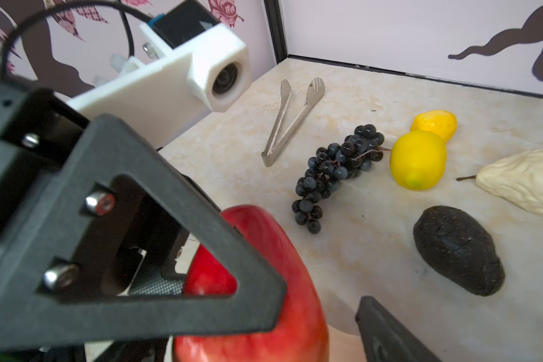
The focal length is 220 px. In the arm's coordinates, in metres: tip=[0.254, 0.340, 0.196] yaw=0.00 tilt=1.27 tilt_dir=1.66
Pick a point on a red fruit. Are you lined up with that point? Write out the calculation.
Red fruit: at (277, 360)
Spot straight below the gripper: (260, 309)
Error right in the image ≈ 0.009 m
Error up in the image ≈ -0.019 m
Image right, in the arm's axes = (cos(yaw), sin(yaw)) = (cos(0.00), sin(0.00)) = (1.000, 0.000)
Image up, in the arm's axes = (-sin(yaw), cos(yaw)) = (0.000, 1.000)
Move = error right * image right + error up * image up = 0.009 * (1.000, 0.000) + (-0.019) * (0.000, 1.000) = (0.009, -0.019) m
Goal = tip + move = (0.254, 0.340) + (0.009, -0.019) = (0.263, 0.321) m
Length of the move = sqrt(0.009^2 + (-0.019)^2) = 0.021 m
Lined up (within 0.02 m)? 0.021 >= 0.02, so no
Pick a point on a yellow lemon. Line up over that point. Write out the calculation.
Yellow lemon: at (419, 151)
Spot straight below the gripper: (260, 309)
Error right in the image ≈ 0.169 m
Error up in the image ≈ 0.185 m
Image right, in the arm's axes = (cos(yaw), sin(yaw)) = (cos(0.00), sin(0.00)) = (1.000, 0.000)
Image up, in the arm's axes = (-sin(yaw), cos(yaw)) = (0.000, 1.000)
Move = error right * image right + error up * image up = 0.169 * (1.000, 0.000) + 0.185 * (0.000, 1.000) = (0.169, 0.185) m
Goal = tip + move = (0.254, 0.340) + (0.169, 0.185) = (0.423, 0.525) m
Length of the move = sqrt(0.169^2 + 0.185^2) = 0.251 m
Lined up to begin with (within 0.02 m)? 0.251 >= 0.02, so no
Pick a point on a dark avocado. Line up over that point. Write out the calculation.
Dark avocado: at (454, 244)
Spot straight below the gripper: (260, 309)
Error right in the image ≈ 0.150 m
Error up in the image ≈ 0.076 m
Image right, in the arm's axes = (cos(yaw), sin(yaw)) = (cos(0.00), sin(0.00)) = (1.000, 0.000)
Image up, in the arm's axes = (-sin(yaw), cos(yaw)) = (0.000, 1.000)
Move = error right * image right + error up * image up = 0.150 * (1.000, 0.000) + 0.076 * (0.000, 1.000) = (0.150, 0.076) m
Goal = tip + move = (0.254, 0.340) + (0.150, 0.076) = (0.404, 0.416) m
Length of the move = sqrt(0.150^2 + 0.076^2) = 0.168 m
Lined up to begin with (within 0.02 m)? 0.168 >= 0.02, so no
